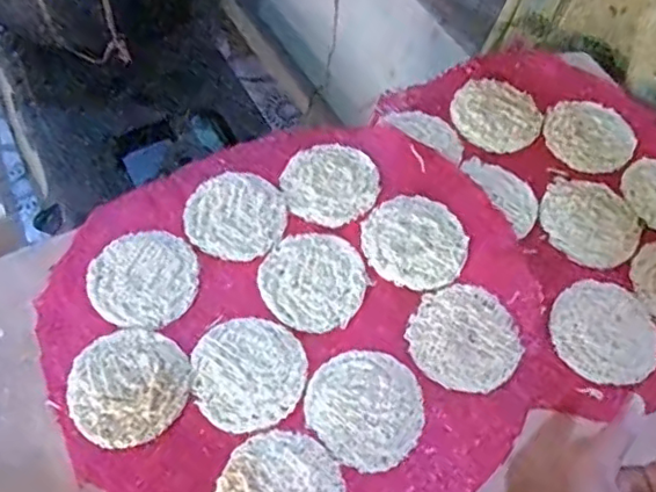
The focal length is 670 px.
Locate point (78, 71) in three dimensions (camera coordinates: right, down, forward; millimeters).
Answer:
(-406, -283, 1089)

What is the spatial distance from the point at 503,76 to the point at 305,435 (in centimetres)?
39.7

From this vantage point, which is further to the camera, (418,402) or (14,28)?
(14,28)

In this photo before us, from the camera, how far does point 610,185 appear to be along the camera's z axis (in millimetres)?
577

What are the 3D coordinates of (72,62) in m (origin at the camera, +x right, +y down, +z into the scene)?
(-0.413, -0.297, 1.082)

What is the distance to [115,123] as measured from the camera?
115.8 centimetres

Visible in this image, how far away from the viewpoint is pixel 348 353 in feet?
1.572

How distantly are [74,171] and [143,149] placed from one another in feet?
0.425

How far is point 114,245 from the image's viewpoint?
0.515 meters

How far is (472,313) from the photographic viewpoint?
0.493m

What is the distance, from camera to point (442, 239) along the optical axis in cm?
52.4

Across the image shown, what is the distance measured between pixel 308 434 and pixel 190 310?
0.412ft

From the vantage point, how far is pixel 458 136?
595 millimetres

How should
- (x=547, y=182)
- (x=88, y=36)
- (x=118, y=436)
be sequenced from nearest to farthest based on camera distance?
(x=118, y=436), (x=547, y=182), (x=88, y=36)

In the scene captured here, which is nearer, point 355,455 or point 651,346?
point 355,455

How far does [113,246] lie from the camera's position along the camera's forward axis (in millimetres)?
514

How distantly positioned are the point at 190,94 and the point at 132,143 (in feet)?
0.450

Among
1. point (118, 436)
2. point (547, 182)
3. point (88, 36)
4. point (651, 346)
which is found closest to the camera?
point (118, 436)

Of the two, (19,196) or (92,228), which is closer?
(92,228)

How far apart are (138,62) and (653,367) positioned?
938 mm

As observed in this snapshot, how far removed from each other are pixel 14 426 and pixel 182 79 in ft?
2.818

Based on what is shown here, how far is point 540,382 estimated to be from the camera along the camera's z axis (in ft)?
1.578

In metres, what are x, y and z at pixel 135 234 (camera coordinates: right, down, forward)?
(-0.150, -0.009, 0.521)
